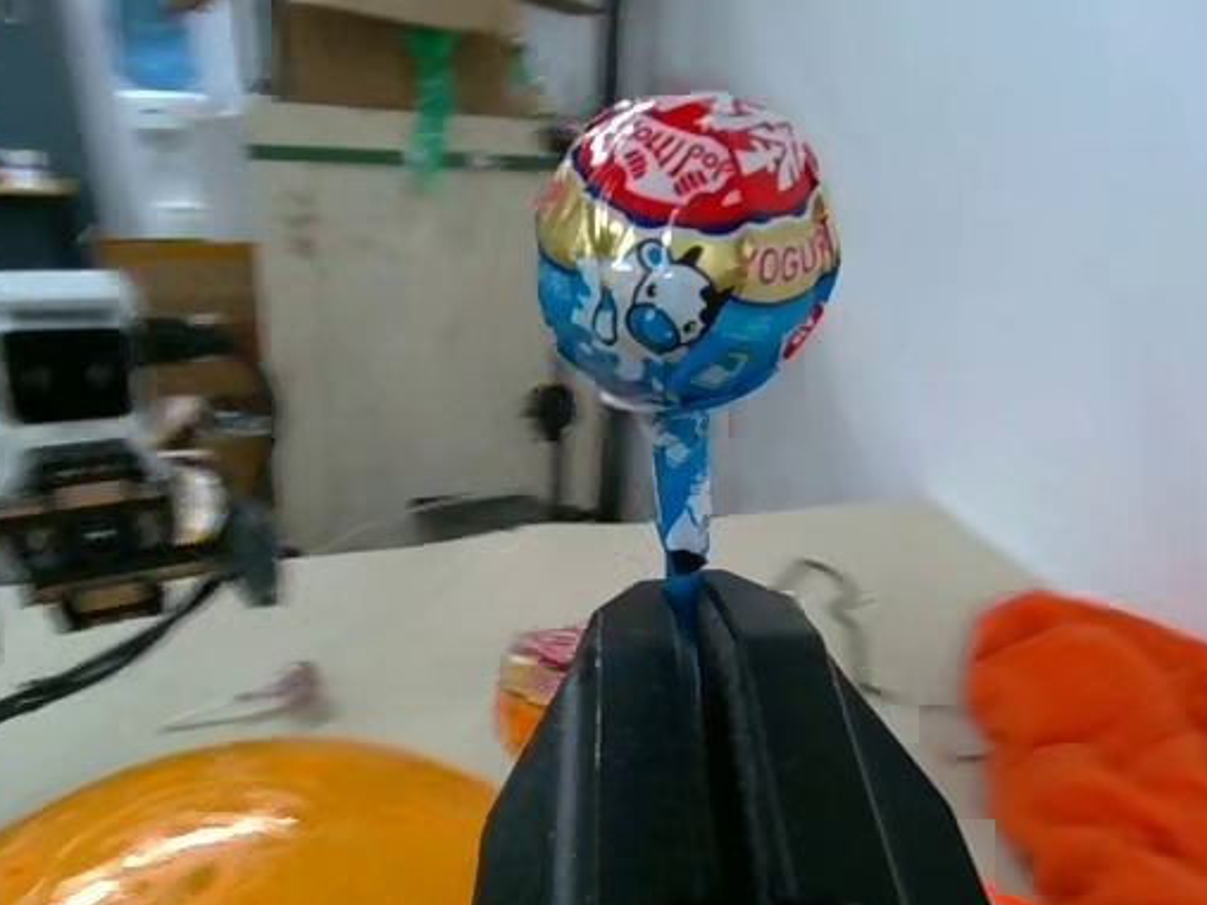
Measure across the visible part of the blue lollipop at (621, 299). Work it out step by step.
Real size: about 2.8 cm
Edges: (538, 261), (775, 372)
Apparent size = sqrt((775 - 538)^2 + (372 - 261)^2) = 262 px
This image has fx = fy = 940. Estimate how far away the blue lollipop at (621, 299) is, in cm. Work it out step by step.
Distance = focal length * real size / apparent size = 940 * 2.8 / 262 = 10.0 cm
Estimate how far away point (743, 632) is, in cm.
8.4
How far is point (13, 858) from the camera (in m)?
0.18
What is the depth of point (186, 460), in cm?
32.3
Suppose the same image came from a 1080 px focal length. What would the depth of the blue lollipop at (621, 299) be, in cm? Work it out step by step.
Distance = focal length * real size / apparent size = 1080 * 2.8 / 262 = 11.5 cm
